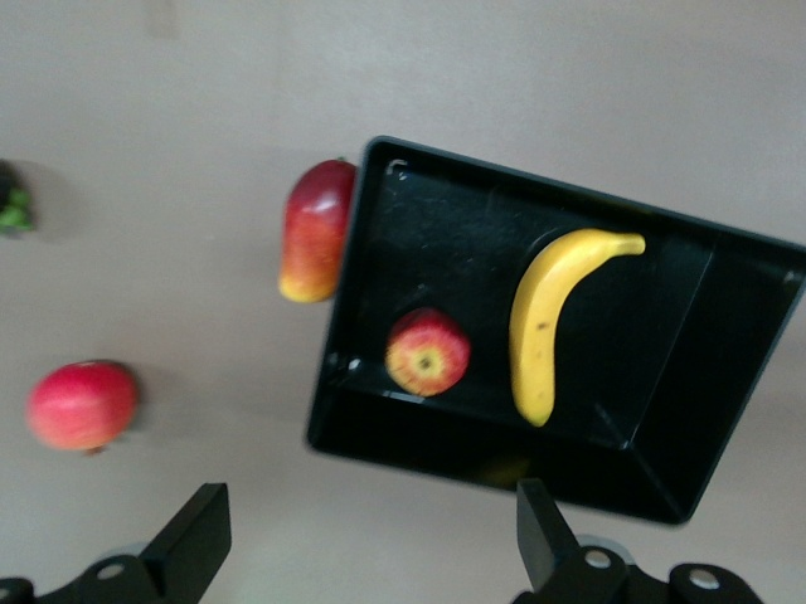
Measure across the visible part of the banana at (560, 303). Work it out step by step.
True size ~ 16.0 cm
Opposite edges: (512, 388), (602, 230)
Size in pixels = sqrt((602 - 512)**2 + (388 - 230)**2) = 182 px
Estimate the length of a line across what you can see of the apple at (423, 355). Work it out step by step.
True size ~ 7.0 cm
Opposite edges: (396, 383), (456, 324)
Size in pixels = sqrt((456 - 396)**2 + (383 - 324)**2) = 84 px
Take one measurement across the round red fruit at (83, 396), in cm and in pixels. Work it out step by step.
True size ~ 7.7 cm
Opposite edges: (83, 363), (83, 451)
Size in pixels = 451 - 363 = 88 px
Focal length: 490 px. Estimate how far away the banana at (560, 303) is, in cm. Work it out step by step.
Depth = focal length * true size / size in pixels = 490 * 16.0 / 182 = 43.1 cm
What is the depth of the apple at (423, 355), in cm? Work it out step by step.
Depth = focal length * true size / size in pixels = 490 * 7.0 / 84 = 40.8 cm
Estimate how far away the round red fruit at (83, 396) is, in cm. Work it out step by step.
Depth = focal length * true size / size in pixels = 490 * 7.7 / 88 = 42.9 cm
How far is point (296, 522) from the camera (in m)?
0.518
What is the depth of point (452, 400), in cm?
47.7
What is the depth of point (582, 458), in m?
0.458
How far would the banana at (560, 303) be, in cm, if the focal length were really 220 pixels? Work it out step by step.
Depth = focal length * true size / size in pixels = 220 * 16.0 / 182 = 19.3 cm
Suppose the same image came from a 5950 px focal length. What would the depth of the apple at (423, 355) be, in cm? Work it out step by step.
Depth = focal length * true size / size in pixels = 5950 * 7.0 / 84 = 495.8 cm
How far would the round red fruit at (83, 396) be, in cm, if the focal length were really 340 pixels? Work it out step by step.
Depth = focal length * true size / size in pixels = 340 * 7.7 / 88 = 29.8 cm
